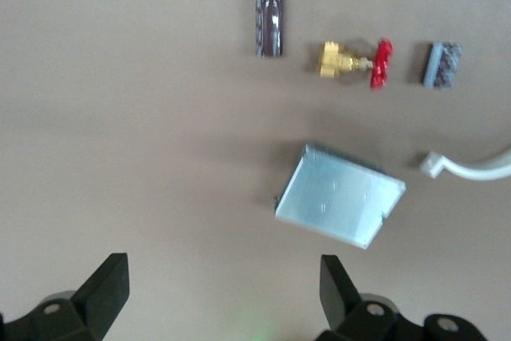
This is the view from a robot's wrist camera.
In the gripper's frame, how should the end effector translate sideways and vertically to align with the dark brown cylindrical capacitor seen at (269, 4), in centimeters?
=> 3.5 centimeters right, 19.4 centimeters up
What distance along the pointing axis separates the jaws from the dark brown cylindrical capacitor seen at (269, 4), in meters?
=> 0.185 meters
